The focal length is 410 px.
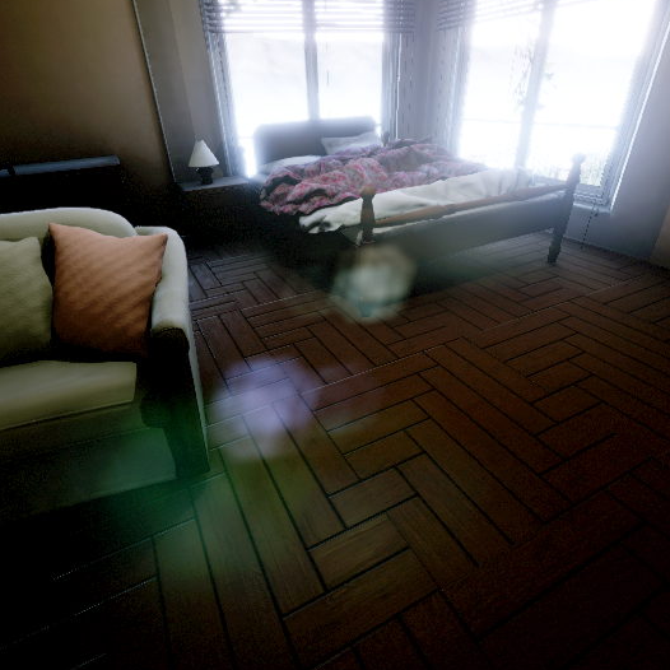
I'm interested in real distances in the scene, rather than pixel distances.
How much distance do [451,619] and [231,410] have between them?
115cm

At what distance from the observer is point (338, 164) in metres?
3.32

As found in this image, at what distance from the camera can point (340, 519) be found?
136cm

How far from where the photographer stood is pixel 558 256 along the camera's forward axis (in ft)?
10.8

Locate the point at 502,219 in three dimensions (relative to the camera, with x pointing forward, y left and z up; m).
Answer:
(2.74, -1.11, 0.76)

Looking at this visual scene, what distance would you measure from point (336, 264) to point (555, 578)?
2.55m

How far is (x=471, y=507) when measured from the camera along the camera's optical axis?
1.38 metres

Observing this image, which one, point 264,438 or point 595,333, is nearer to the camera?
point 264,438

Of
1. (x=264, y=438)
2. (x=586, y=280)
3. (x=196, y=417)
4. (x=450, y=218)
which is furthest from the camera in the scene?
(x=586, y=280)

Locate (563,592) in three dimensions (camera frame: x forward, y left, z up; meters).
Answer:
(1.15, -0.64, -0.72)

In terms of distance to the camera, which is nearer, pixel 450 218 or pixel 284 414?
pixel 284 414

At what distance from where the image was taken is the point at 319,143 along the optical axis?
425cm

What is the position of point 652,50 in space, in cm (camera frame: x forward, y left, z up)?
(276, -210, 188)

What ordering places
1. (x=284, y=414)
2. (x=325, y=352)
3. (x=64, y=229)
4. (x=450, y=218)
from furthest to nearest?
(x=450, y=218) → (x=325, y=352) → (x=284, y=414) → (x=64, y=229)

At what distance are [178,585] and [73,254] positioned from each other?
111 cm

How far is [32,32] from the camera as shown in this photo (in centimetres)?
297

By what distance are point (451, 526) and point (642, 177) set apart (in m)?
3.07

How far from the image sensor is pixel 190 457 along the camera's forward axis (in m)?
1.38

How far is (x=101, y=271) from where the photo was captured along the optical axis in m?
1.32

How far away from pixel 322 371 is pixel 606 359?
143cm

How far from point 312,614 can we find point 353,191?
2.49 m

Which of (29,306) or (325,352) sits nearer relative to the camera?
(29,306)

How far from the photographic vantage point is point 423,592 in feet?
3.79
